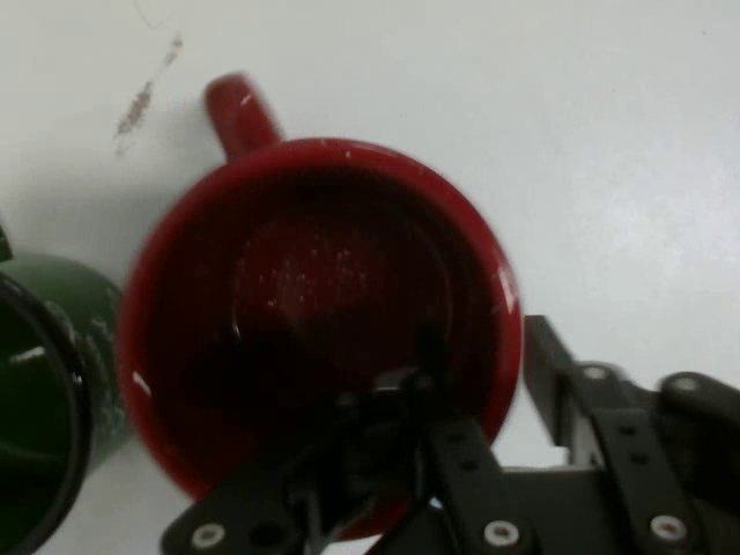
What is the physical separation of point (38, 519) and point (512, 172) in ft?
0.620

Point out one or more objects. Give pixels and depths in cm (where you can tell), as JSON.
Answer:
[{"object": "green mug", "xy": [46, 392], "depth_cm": 27.2}, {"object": "red mug", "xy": [313, 313]}]

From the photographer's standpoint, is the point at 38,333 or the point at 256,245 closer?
the point at 38,333

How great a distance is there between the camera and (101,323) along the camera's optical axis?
22.1 centimetres

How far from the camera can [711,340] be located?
26.0 centimetres

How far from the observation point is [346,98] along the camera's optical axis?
253mm

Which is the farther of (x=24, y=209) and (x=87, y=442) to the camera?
(x=24, y=209)

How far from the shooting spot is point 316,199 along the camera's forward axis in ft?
0.771

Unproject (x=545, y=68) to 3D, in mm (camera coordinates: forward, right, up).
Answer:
(250, 62, 74)

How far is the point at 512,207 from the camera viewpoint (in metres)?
0.256

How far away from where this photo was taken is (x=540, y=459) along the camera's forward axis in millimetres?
270

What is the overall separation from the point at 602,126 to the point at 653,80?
0.023m

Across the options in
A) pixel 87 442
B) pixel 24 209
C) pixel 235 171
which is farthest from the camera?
pixel 24 209

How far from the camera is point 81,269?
25.0cm

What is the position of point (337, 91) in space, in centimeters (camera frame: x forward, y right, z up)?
(25.2, -1.2, 6.7)

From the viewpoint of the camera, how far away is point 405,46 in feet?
0.821

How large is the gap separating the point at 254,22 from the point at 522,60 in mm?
96
